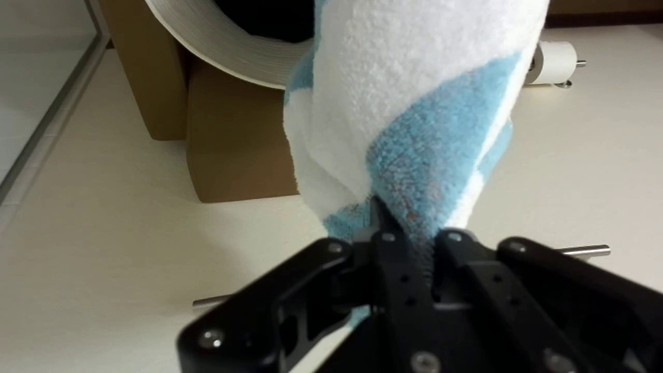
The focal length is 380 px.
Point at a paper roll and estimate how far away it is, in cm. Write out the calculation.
Location: (556, 57)
Endpoints: (550, 83), (552, 42)
Apparent span = √((552 - 550)² + (83 - 42)²) = 41 px
Physical span ≈ 11.3 cm
Distance = focal length · physical span / apparent span = 380 · 11.3 / 41 = 104.7 cm
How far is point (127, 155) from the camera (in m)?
0.86
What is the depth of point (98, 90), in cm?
104.5
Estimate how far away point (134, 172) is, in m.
0.82
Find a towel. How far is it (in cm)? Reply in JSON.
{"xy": [408, 76], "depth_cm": 13.6}
